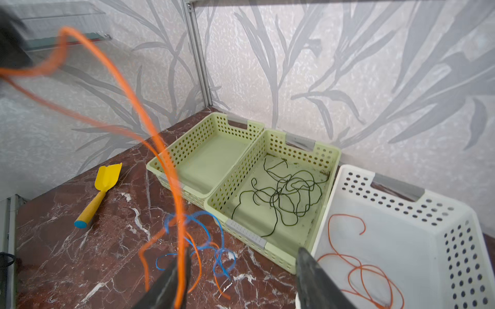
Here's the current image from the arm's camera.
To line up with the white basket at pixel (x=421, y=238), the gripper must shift right.
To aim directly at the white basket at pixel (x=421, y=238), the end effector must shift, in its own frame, down.
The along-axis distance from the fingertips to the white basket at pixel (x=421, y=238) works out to 7.0 inches.
